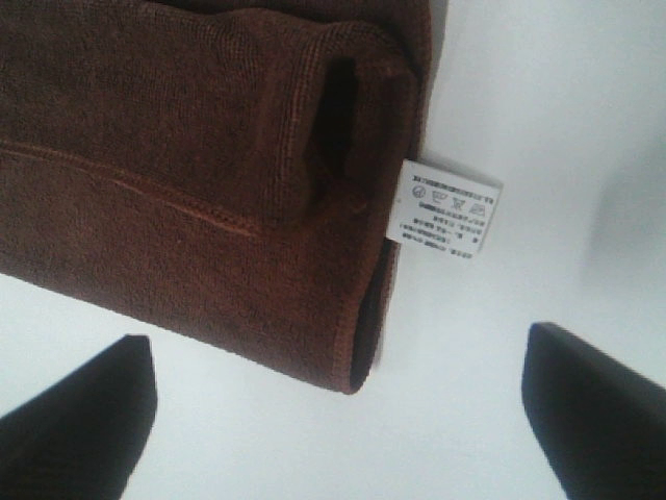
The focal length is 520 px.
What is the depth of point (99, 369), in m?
0.10
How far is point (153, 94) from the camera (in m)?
0.17
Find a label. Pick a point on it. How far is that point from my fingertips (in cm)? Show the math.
Where the fingertips would meet: at (334, 367), depth: about 12.0 cm
Label: at (442, 210), depth: about 15.7 cm
Ahead = object depth - fingertip depth = 15.7 - 12.0 = 3.7 cm
Right of the fingertips: about 3.3 cm
Down from the fingertips: about -3.8 cm
Total distance = sqrt(ahead^2 + right^2 + down^2) = sqrt(3.7^2 + 3.3^2 + (-3.8)^2) = 6.2 cm
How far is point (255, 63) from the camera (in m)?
0.15
